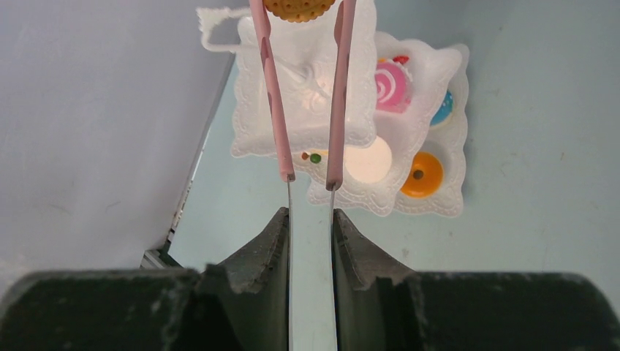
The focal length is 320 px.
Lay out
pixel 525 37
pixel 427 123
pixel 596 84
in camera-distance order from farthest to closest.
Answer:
pixel 525 37
pixel 596 84
pixel 427 123

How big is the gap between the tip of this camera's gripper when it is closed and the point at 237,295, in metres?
0.098

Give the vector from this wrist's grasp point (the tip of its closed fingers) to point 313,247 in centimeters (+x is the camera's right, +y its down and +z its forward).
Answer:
(0.2, 10.7, 40.0)

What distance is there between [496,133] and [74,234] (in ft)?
2.626

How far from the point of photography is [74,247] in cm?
66.1

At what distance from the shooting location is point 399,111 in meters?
0.355

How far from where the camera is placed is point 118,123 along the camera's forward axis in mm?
635

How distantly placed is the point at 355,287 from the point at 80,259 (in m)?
0.815

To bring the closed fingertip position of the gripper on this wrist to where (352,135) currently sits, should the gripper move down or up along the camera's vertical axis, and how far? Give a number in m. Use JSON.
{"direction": "up", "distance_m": 0.049}

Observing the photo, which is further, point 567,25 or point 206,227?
point 206,227

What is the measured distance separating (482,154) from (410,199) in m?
0.114

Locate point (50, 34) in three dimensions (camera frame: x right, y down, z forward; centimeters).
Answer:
(-42.1, -22.8, 50.0)

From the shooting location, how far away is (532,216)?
394mm

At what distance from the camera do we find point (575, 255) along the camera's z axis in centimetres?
36.9

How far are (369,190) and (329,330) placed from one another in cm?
28.9

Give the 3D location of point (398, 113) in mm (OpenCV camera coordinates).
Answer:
(99, -72, 360)

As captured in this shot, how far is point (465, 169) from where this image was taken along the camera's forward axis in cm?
42.2

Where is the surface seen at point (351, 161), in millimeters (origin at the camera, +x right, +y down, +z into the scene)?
(44, -16, 359)

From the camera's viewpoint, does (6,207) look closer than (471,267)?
No

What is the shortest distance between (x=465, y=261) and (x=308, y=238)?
252 mm

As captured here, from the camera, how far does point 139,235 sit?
2.538 ft

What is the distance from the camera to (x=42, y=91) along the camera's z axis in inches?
20.47

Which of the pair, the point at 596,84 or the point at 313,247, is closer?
the point at 596,84

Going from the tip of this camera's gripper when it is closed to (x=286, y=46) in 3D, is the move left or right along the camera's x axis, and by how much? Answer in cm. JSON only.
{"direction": "left", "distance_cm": 2.4}

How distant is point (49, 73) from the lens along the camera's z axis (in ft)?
1.697

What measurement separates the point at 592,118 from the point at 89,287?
50.2cm

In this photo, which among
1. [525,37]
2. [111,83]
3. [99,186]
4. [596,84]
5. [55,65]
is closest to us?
[596,84]
